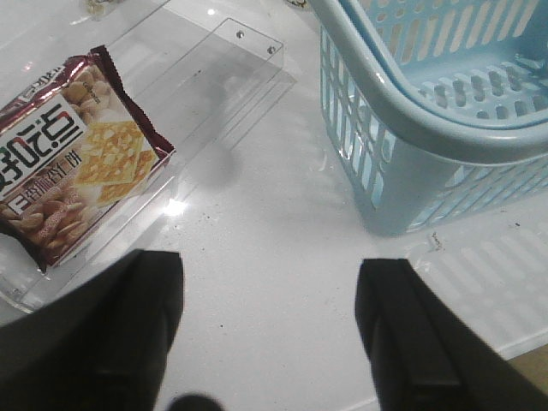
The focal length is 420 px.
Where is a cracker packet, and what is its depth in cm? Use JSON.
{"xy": [82, 150], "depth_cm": 32.4}
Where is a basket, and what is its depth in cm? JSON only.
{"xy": [434, 85], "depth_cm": 45.4}
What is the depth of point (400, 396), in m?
0.077
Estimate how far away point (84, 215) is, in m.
0.346
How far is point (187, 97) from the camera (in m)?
0.463
